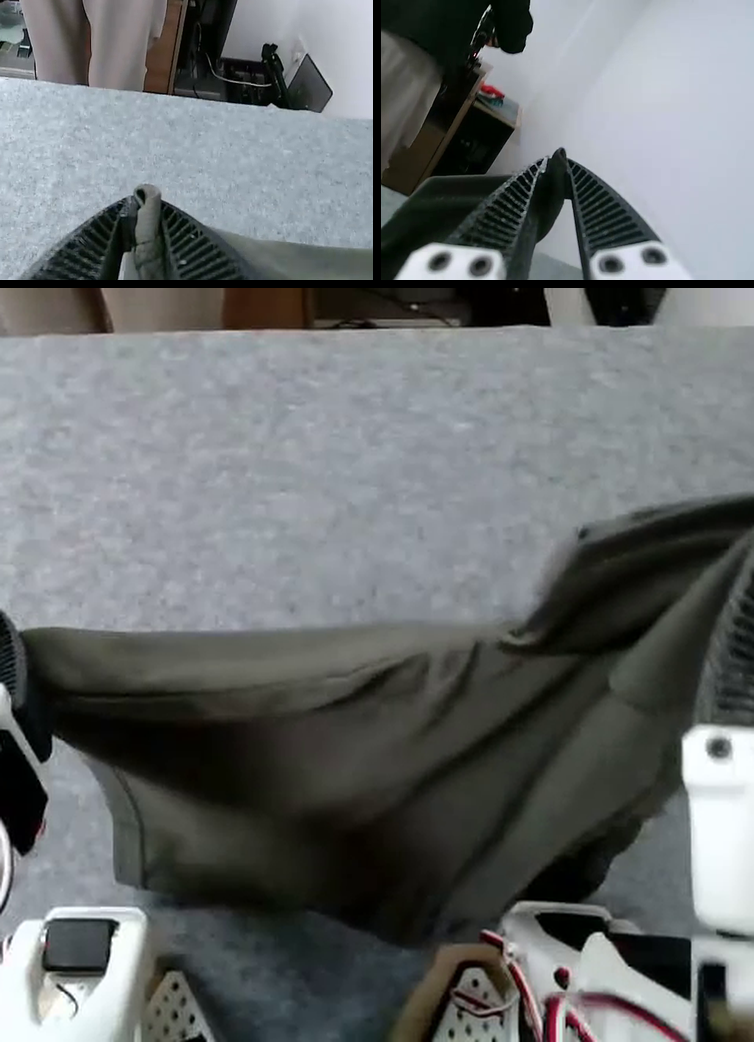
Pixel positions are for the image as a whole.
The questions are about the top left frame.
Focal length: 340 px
Operator: Is the point at (104,219) further away from the camera than the point at (365,212)?
Robot: No
Operator: Identify whichever of the point at (28,212) and the point at (318,140) lies farther from the camera.
Robot: The point at (318,140)
Operator: Guess how far the point at (325,179) is from the lens. Roughly is fine. Write numbers in words.
Robot: Fifty centimetres
Operator: depth from camera for the point at (73,249)
Roughly is fine. Write numbers in words.
Robot: Ten centimetres
Operator: For this image, determine the depth of the point at (183,175). Roughly is fine. Write numbers in words.
Robot: Forty-nine centimetres
Operator: Estimate the true distance between the point at (104,219) and the point at (183,175). Roughly is fine. Write numbers in words.
Robot: Thirty-eight centimetres
